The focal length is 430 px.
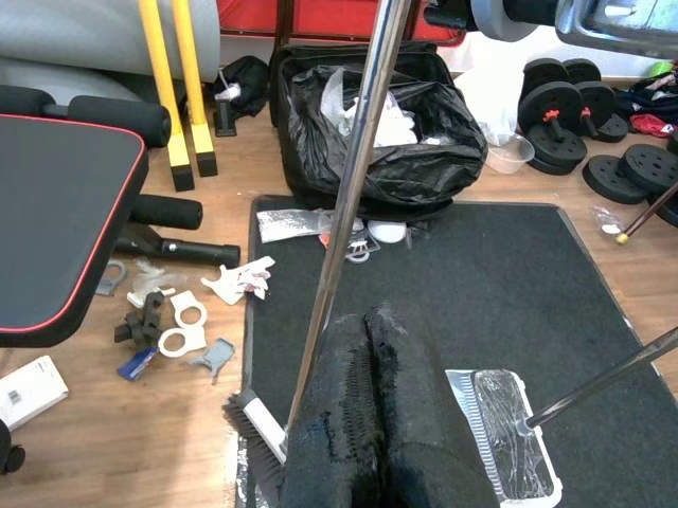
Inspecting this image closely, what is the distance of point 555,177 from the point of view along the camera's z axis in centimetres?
130.7

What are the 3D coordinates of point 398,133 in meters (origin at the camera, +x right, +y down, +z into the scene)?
(0.141, -0.283, 1.029)

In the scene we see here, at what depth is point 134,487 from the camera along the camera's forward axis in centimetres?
66.9

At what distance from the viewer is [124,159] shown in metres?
0.485

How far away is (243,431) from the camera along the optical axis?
72.4 centimetres

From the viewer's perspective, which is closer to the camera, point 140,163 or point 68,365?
point 140,163

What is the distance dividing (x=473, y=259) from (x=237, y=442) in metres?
0.664

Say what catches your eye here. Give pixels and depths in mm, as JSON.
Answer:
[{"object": "trash bag", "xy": [393, 132], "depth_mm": 1026}]

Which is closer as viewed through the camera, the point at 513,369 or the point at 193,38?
the point at 513,369

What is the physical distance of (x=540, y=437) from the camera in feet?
2.428

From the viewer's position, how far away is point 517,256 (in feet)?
3.511

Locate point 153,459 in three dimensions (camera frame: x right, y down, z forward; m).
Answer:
(-0.303, 0.339, 0.696)

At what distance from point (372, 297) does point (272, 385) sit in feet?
0.932

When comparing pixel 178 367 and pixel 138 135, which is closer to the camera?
pixel 138 135

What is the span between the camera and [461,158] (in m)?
0.996

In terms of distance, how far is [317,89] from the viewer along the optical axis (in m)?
1.016

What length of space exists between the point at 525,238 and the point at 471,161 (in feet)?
0.897

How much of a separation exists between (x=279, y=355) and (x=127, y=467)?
302mm
